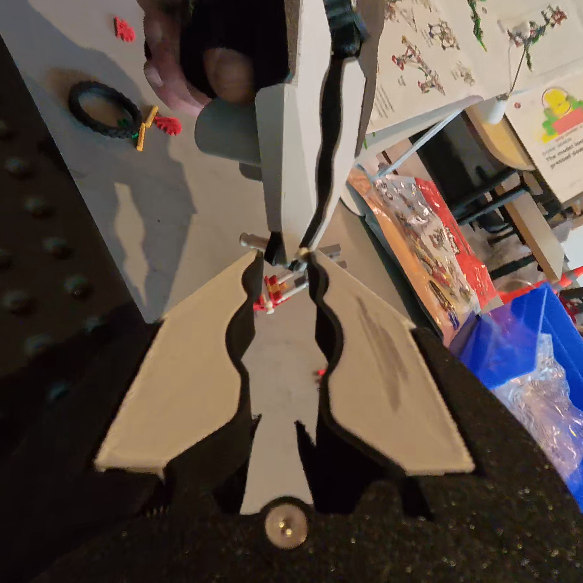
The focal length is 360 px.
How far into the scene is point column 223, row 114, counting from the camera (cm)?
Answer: 15.2cm
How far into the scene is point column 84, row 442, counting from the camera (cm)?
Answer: 6.6cm
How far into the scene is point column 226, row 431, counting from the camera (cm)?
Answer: 6.9cm
